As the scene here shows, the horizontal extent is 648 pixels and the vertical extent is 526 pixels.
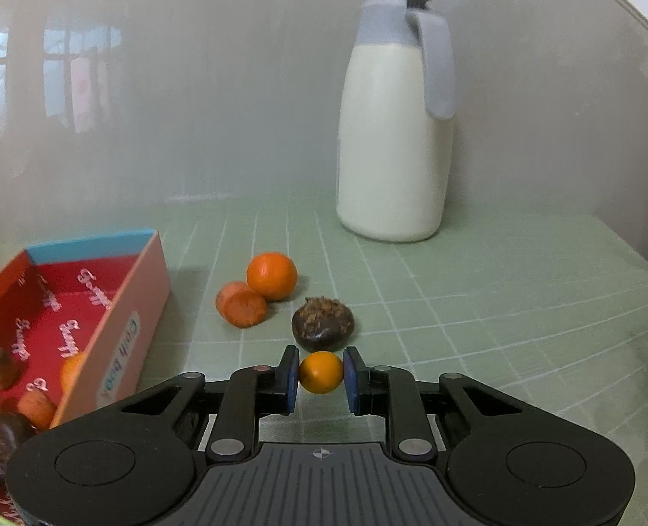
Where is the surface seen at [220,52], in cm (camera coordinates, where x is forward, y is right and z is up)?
(33.4, -13.2, 27.4)

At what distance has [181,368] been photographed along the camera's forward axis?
0.189 m

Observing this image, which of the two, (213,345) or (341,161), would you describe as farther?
(341,161)

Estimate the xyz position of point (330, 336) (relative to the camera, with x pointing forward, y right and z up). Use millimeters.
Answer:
(196, 4, -46)

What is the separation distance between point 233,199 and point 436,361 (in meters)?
0.349

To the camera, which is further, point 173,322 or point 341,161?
point 341,161

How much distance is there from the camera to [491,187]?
0.454 m

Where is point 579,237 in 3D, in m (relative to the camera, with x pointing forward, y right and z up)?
(0.389, 0.407, 0.047)

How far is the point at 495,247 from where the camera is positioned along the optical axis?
340 mm

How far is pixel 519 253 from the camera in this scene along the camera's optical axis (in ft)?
1.083

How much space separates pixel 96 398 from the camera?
0.118 meters

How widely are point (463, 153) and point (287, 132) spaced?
258 millimetres

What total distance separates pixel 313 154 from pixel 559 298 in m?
0.346

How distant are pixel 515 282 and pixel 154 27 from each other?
538 millimetres

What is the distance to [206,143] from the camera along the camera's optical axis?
392 mm

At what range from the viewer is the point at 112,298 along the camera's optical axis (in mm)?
242

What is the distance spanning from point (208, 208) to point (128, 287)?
0.279m

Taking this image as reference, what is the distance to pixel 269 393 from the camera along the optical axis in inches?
3.63

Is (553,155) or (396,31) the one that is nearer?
(396,31)

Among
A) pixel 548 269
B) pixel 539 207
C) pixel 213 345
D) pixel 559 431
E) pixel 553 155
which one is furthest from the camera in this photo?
pixel 539 207

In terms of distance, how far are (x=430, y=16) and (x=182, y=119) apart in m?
0.327

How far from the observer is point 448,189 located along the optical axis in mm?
453

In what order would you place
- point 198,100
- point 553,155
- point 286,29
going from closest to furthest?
point 286,29 → point 198,100 → point 553,155
